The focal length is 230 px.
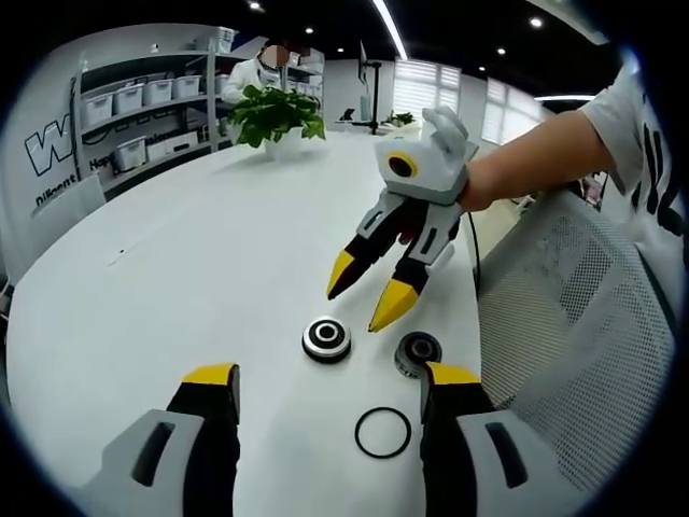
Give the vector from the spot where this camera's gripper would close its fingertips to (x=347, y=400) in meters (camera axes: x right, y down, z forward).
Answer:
(0.003, 0.053, 0.044)

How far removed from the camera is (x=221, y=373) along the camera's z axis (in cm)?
8.8

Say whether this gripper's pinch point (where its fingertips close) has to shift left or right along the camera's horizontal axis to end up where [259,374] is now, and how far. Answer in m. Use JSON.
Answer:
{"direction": "left", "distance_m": 0.072}

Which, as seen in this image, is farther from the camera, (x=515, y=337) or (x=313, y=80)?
(x=313, y=80)

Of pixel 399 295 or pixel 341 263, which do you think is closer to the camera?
pixel 399 295

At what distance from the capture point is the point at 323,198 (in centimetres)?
47.2

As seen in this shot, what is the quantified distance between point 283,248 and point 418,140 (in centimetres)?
23.4

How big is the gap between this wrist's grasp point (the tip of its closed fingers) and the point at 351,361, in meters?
0.081

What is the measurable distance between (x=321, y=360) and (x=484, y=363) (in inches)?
7.42

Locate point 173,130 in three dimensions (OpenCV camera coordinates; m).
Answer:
(-1.999, -1.586, 1.870)

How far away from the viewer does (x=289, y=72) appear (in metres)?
2.876

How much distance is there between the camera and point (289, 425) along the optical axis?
5.45 inches

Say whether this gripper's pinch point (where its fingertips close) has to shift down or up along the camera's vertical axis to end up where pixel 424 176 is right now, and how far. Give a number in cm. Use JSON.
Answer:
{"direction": "up", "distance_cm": 12.8}

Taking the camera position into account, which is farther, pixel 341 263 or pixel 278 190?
pixel 278 190

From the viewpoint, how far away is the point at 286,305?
238 millimetres

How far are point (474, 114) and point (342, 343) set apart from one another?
18.898 ft

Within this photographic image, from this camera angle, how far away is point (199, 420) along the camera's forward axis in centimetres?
5.1

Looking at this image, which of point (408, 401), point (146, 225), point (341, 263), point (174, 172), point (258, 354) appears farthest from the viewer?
point (174, 172)

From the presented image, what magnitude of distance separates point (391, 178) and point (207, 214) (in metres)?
0.379

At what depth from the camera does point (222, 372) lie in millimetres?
89

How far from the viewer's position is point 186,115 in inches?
72.72

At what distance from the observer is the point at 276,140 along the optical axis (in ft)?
2.263

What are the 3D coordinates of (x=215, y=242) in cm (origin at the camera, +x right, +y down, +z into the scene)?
(-19.6, -3.0, 32.5)

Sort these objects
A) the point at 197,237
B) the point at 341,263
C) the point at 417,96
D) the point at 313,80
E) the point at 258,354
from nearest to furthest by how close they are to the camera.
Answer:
the point at 258,354 < the point at 341,263 < the point at 197,237 < the point at 313,80 < the point at 417,96

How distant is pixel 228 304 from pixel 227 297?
11 mm

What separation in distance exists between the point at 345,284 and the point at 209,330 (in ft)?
0.491

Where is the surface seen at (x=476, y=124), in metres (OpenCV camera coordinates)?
(3.127, -3.125, 3.784)
